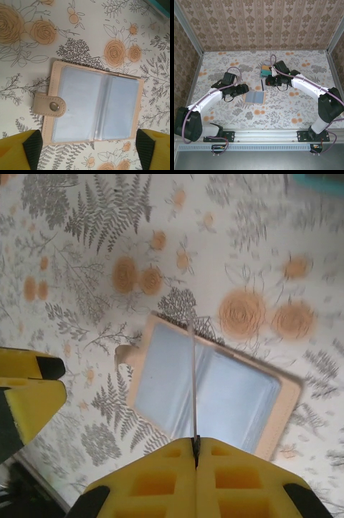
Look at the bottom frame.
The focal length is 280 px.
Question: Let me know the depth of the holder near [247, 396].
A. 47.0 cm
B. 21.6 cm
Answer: B.

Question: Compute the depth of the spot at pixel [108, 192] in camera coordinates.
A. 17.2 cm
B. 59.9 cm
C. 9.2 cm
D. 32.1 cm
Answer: D.

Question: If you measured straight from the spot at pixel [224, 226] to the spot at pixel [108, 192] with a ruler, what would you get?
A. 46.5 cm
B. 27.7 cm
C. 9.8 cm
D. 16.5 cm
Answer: D.

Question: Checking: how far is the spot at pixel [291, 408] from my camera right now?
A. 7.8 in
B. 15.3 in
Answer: A.

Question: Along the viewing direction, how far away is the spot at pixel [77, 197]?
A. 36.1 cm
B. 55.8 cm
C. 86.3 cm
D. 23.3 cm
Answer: A.

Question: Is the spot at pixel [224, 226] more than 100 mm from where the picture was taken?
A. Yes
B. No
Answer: A.

